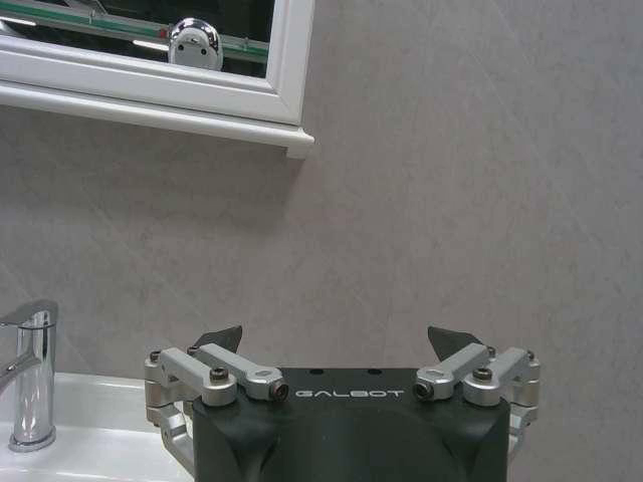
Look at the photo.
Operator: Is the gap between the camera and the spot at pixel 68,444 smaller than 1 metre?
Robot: yes
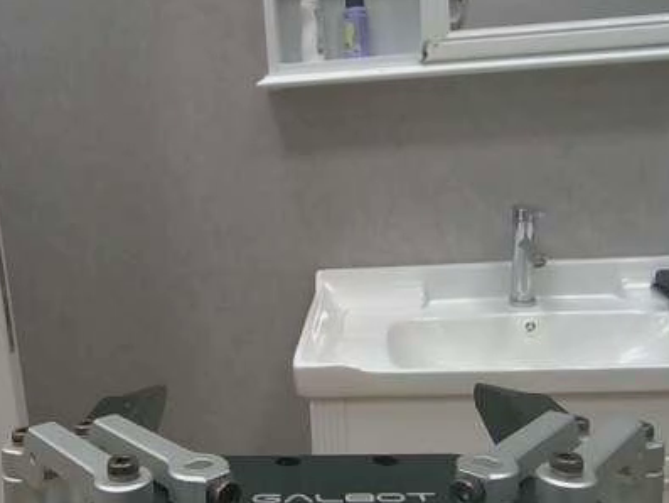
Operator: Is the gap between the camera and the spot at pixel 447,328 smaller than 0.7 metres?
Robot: no
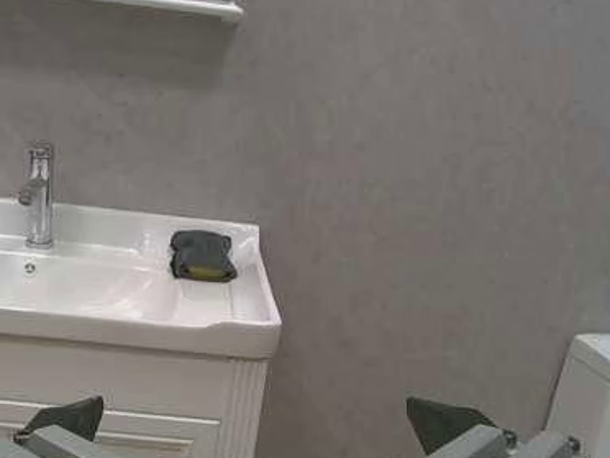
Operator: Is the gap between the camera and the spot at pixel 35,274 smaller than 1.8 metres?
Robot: yes
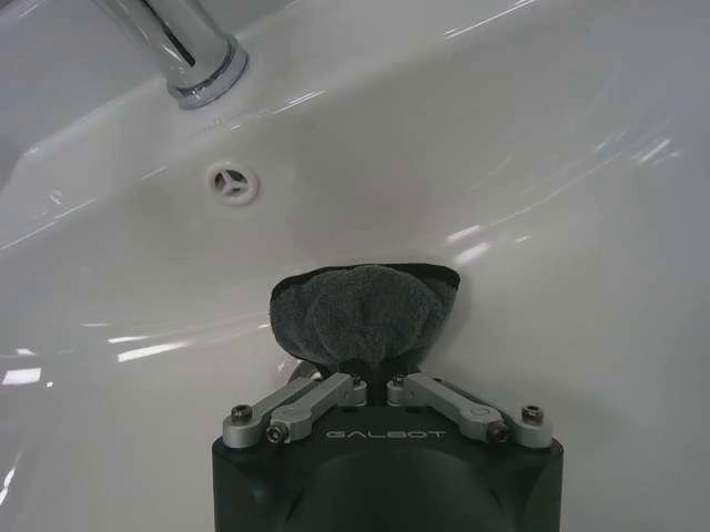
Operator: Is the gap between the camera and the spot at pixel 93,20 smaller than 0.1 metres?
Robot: no
